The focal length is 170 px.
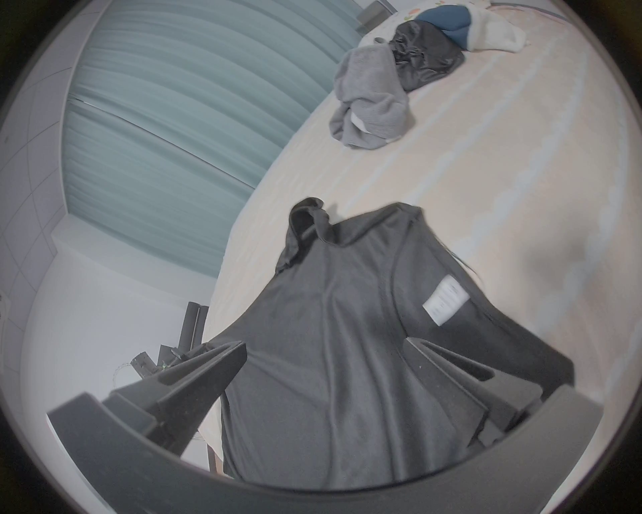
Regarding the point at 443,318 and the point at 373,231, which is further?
the point at 373,231

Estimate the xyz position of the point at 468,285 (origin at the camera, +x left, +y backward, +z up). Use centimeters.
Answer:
(-10.4, -9.8, -2.0)

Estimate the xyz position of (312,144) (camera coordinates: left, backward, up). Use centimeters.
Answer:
(2.4, -50.3, 36.6)

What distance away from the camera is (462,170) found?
0.125 meters

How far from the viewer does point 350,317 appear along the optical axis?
0.161 metres

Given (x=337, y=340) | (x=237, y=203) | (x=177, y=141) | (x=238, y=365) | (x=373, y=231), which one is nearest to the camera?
(x=238, y=365)

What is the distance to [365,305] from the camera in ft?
0.502

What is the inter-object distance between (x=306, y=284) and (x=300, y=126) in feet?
4.500

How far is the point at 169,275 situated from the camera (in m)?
1.862

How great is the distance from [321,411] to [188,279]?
2.665 meters

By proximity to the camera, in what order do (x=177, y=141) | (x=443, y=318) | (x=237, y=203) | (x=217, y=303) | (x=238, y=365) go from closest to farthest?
(x=238, y=365) → (x=443, y=318) → (x=217, y=303) → (x=177, y=141) → (x=237, y=203)

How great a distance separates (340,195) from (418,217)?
0.478 feet

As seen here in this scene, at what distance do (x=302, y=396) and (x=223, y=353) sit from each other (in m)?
0.151

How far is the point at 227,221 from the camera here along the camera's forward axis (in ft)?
5.444

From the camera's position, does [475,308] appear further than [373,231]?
No

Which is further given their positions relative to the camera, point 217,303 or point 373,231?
point 217,303

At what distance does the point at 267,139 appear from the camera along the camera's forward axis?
1161mm

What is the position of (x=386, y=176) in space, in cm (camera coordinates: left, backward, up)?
(-8.5, -20.2, 10.4)

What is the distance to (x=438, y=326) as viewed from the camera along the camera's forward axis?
10.4 cm

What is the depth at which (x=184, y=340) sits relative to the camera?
1636 mm

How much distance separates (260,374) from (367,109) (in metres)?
0.433

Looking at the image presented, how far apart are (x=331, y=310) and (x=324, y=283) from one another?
38 mm

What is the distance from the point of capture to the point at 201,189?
4.404 ft
